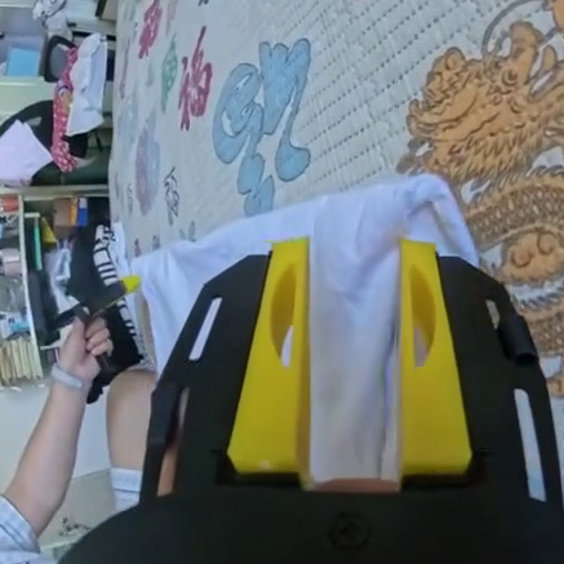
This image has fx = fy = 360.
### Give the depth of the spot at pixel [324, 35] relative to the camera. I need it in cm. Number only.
19.7

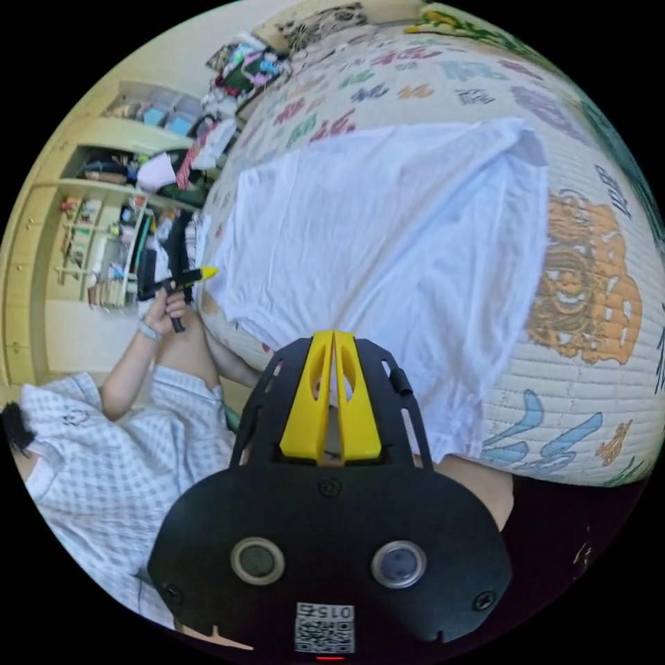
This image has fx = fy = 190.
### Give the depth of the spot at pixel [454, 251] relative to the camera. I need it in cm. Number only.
14.2

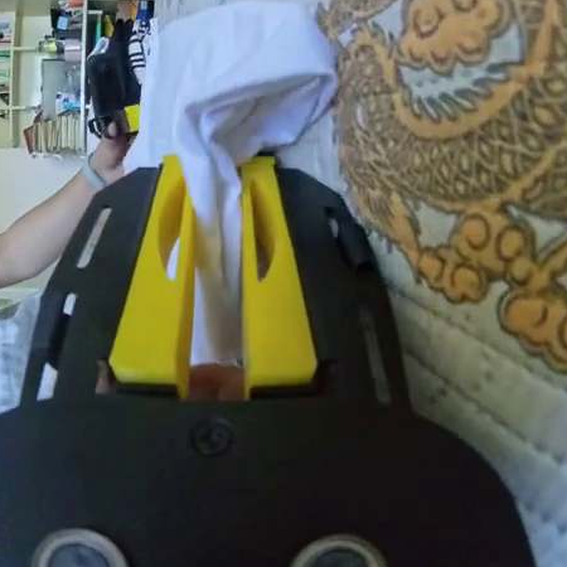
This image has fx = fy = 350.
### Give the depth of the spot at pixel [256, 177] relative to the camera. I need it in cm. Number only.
10.6

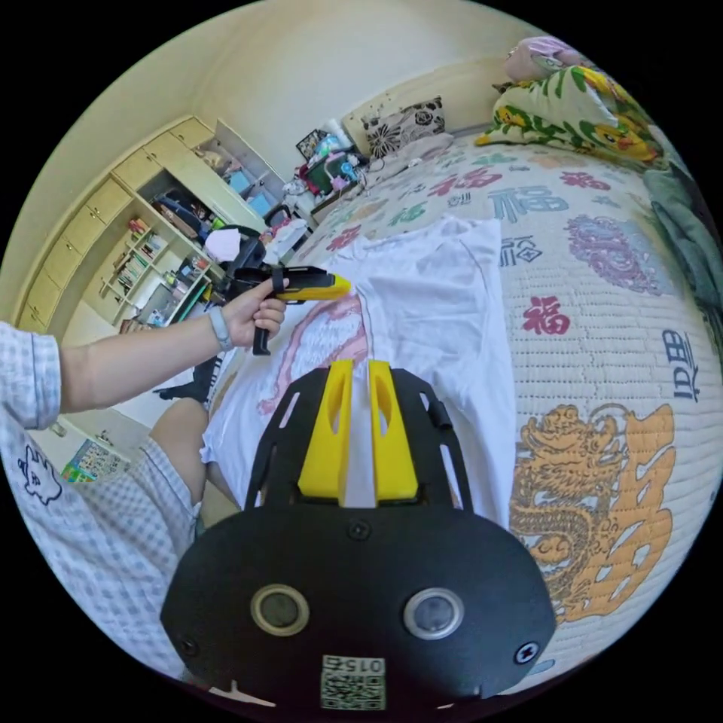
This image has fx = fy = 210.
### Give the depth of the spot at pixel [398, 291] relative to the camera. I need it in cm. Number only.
28.3

